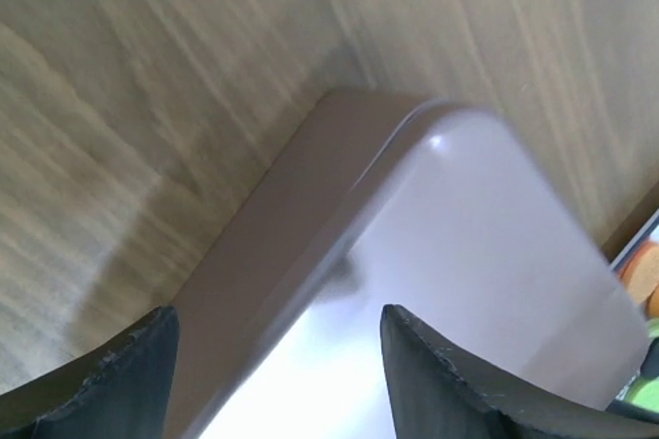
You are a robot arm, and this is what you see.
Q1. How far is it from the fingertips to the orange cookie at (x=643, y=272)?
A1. ~32.9 cm.

